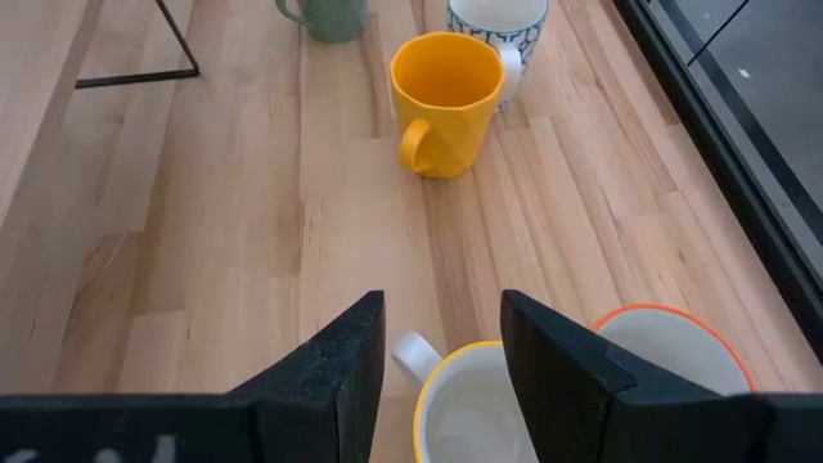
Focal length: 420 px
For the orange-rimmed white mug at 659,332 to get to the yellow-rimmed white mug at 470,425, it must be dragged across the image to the left.
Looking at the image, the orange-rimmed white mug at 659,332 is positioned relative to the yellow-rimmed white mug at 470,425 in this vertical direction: up.
